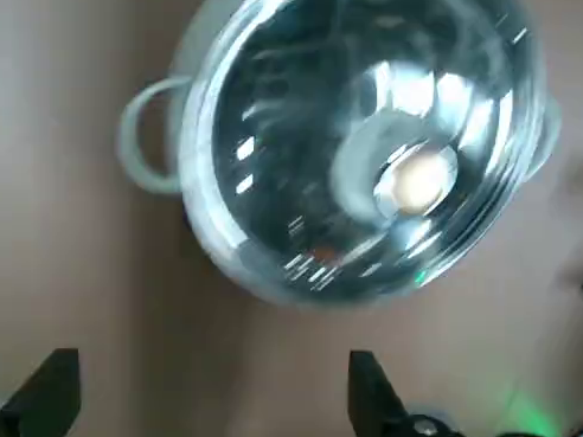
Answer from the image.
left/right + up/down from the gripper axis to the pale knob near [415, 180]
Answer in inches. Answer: Right: 4.2 in, up: 2.1 in.
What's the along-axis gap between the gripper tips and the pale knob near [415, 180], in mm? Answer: ~118 mm.
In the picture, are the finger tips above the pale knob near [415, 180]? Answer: No.
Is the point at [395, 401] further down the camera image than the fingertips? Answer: Yes.
